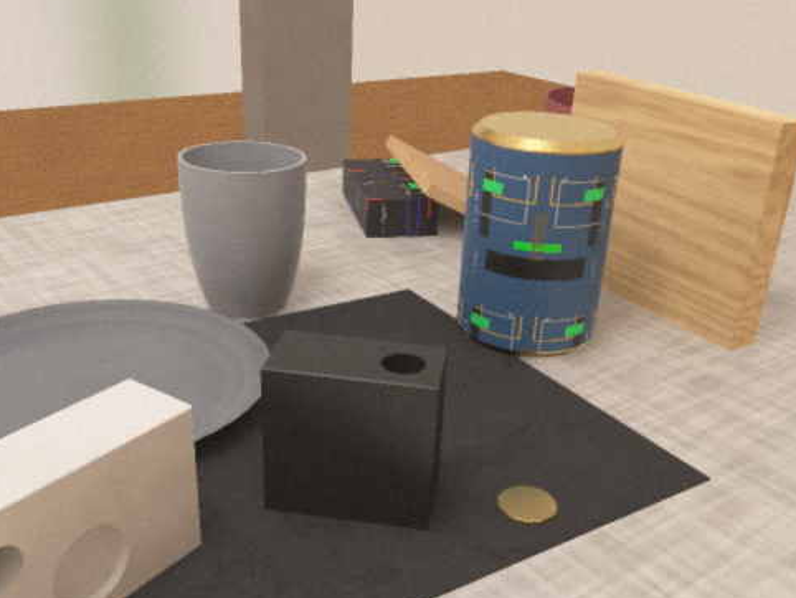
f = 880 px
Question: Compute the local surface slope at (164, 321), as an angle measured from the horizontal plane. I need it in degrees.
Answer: roughly 24 deg

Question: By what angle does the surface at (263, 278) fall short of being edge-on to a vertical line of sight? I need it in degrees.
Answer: roughly 11 deg

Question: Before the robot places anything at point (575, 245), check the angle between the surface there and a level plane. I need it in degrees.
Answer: roughly 90 deg

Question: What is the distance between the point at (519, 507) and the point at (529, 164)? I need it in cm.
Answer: roughly 16.2 centimeters

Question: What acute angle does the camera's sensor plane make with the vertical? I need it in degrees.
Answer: roughly 23 deg

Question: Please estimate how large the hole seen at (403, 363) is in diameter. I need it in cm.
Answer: roughly 1.6 centimeters

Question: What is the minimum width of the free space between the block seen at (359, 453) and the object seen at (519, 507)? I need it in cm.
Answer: roughly 2.4 centimeters

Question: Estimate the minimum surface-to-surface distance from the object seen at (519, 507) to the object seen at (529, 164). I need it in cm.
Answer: roughly 11.4 centimeters

